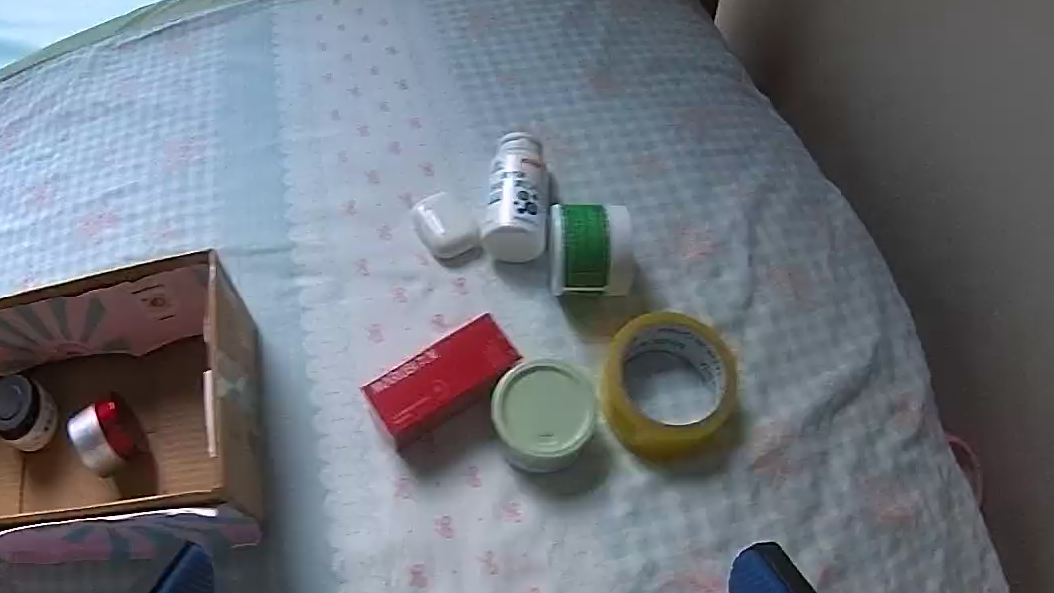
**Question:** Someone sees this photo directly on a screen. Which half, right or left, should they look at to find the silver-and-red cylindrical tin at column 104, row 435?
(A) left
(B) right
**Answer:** A

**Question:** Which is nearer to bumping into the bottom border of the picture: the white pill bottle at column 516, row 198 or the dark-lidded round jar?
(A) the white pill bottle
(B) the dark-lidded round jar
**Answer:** B

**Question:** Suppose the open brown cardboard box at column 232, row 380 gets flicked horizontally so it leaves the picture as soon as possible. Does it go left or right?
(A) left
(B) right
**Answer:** A

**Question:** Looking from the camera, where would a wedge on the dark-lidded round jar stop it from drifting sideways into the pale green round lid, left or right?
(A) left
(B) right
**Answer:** B

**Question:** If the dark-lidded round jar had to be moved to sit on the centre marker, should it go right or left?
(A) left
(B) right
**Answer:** B

